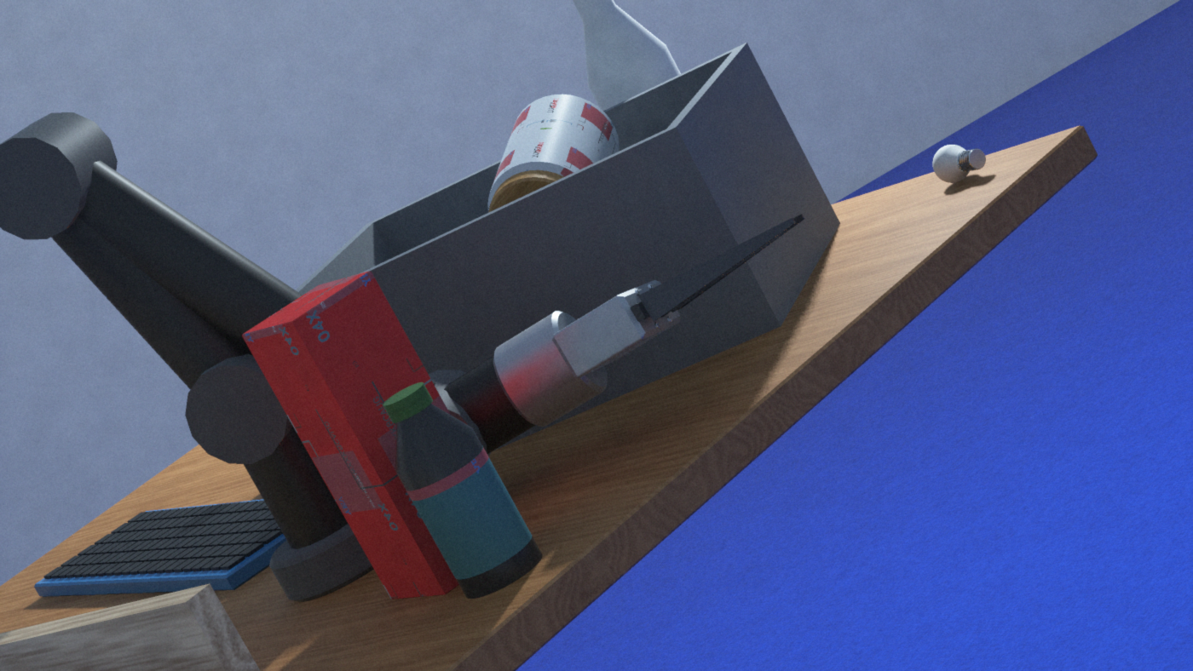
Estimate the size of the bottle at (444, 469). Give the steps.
Physical size ≈ 14.4 cm
Edges: (401, 391), (509, 584)
Apparent size = √((509 − 401)² + (584 − 391)²) = 221 px
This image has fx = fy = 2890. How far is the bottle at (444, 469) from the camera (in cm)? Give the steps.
Distance = focal length × physical size ÷ apparent size = 2890 × 14.4 ÷ 221 = 188.3 cm
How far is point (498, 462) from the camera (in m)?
2.21
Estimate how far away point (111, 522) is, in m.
2.80
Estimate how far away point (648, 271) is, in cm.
217.2
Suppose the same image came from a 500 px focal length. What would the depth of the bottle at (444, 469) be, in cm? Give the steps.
Distance = focal length × physical size ÷ apparent size = 500 × 14.4 ÷ 221 = 32.6 cm
